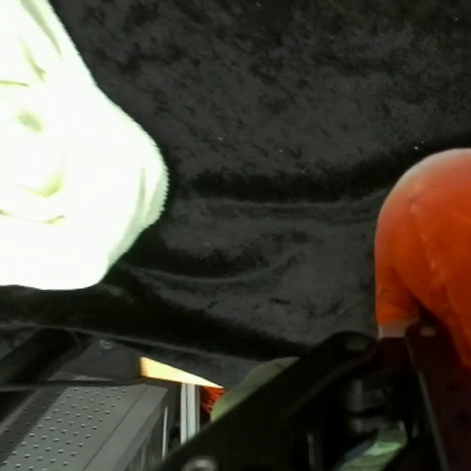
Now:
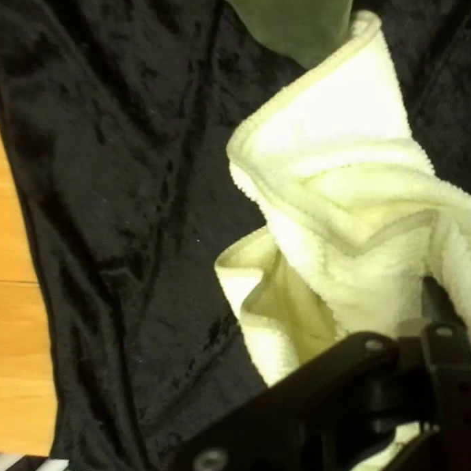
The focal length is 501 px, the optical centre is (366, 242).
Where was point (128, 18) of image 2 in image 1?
out of view
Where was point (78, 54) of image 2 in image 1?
out of view
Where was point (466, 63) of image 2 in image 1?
out of view
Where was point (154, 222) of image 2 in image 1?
out of view
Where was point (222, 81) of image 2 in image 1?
out of view
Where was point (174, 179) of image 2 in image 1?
out of view
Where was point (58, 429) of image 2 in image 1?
out of view
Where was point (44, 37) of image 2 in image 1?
out of view
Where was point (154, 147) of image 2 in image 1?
out of view
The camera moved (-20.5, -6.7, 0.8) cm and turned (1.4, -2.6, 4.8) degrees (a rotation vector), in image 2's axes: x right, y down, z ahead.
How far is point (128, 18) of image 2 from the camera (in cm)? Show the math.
In image 1: out of view, so can't triangulate
Depth ≈ 27.8 cm
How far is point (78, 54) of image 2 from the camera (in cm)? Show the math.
In image 1: out of view, so can't triangulate
Depth ≈ 28.6 cm
